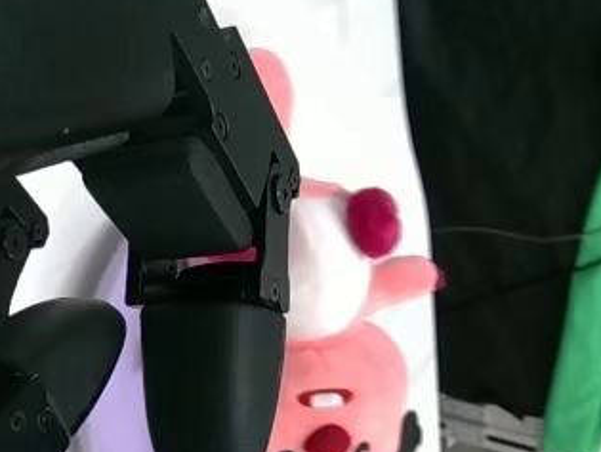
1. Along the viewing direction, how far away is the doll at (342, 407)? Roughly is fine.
~368 millimeters
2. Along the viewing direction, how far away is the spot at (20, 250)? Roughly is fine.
~132 millimeters
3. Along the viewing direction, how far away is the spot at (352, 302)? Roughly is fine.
~376 millimeters
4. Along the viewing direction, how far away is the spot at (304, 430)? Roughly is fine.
~363 millimeters
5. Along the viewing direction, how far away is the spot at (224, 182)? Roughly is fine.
~128 millimeters
